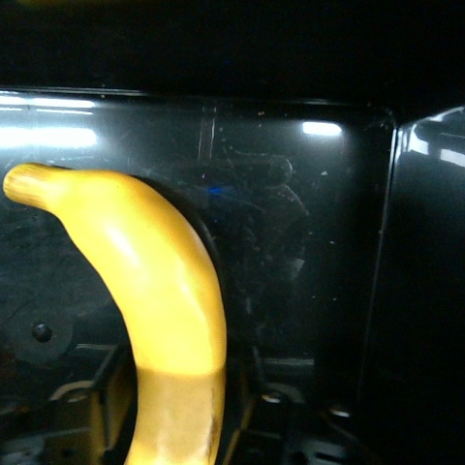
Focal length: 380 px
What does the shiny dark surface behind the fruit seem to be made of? Glossy black plastic
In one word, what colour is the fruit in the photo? Yellow
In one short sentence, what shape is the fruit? It is long and curved, with a narrow stem end.
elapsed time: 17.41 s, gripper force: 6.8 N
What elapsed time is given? 17.41 s
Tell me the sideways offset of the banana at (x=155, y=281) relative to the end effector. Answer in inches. left: 0.3
